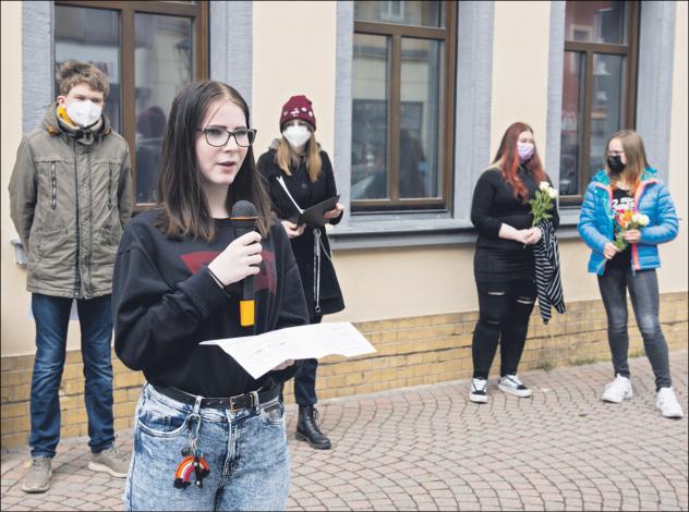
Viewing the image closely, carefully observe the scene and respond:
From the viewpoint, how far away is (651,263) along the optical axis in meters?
7.36

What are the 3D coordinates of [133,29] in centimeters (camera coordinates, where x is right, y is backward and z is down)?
(-138, -661, -148)

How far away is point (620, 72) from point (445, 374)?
3.67 metres

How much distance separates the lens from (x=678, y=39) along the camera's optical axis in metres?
9.47

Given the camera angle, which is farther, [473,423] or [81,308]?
[473,423]

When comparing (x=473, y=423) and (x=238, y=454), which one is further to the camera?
(x=473, y=423)

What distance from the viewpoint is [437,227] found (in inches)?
308

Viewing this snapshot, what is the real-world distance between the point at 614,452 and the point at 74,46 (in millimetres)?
4233

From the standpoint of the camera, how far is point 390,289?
7664 mm

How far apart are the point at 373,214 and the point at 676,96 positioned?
354 centimetres

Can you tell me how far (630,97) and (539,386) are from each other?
3237mm

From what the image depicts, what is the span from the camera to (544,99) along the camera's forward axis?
8.55 metres

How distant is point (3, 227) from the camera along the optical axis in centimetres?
591

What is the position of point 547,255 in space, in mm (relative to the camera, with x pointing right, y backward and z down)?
(1478, -7320, -4)

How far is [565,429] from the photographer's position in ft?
22.1

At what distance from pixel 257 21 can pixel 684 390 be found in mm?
4376

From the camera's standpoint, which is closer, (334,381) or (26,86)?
(26,86)

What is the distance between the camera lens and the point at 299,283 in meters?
3.00

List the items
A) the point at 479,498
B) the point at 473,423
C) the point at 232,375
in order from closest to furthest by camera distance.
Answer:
the point at 232,375 < the point at 479,498 < the point at 473,423

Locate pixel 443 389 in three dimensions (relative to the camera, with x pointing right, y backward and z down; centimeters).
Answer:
(77, -786, 104)

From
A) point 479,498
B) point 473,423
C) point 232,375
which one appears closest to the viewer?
point 232,375

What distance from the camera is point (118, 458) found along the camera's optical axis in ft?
18.2

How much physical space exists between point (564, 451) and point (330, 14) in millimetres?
3426
